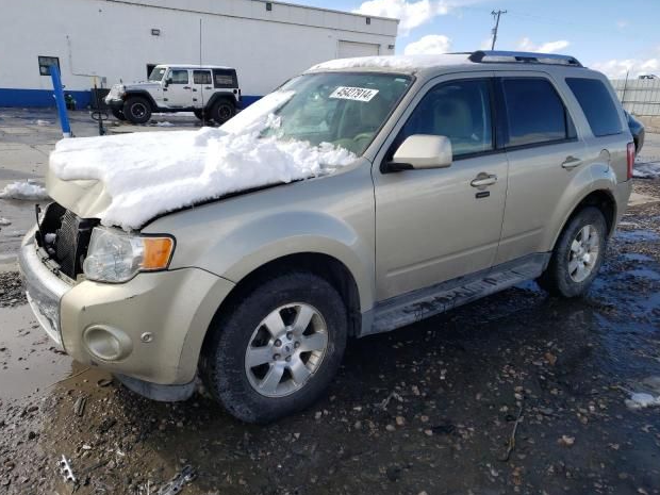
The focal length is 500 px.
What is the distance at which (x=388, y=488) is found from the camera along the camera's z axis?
7.17 ft

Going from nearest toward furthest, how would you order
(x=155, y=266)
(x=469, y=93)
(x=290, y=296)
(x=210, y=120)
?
(x=155, y=266) → (x=290, y=296) → (x=469, y=93) → (x=210, y=120)

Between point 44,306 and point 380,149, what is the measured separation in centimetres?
185

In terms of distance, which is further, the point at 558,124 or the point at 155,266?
the point at 558,124

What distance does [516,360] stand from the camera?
10.7 ft

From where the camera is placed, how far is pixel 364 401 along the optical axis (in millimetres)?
2763

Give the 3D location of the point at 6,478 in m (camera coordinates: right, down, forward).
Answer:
(-1.40, 1.00, 2.16)

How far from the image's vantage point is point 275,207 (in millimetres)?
2321

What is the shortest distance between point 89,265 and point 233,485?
114cm

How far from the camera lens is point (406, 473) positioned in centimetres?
228

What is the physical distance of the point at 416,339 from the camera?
3477mm

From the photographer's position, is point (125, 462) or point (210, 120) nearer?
point (125, 462)

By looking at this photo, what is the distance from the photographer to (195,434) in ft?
8.07

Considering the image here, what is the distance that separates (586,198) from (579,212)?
0.42ft

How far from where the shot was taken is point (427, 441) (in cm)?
249

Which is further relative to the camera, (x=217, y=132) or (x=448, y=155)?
(x=217, y=132)

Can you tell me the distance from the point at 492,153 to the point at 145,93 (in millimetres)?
17747

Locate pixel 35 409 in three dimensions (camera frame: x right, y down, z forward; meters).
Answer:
(-1.54, 0.85, 2.62)

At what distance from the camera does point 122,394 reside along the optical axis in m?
2.74

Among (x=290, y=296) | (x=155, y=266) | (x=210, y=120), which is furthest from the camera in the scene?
(x=210, y=120)

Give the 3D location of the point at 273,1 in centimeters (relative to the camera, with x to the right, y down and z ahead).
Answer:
(-335, -1446, 2928)

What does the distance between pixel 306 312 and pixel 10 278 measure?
3.01 m

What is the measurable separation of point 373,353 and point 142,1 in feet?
92.4
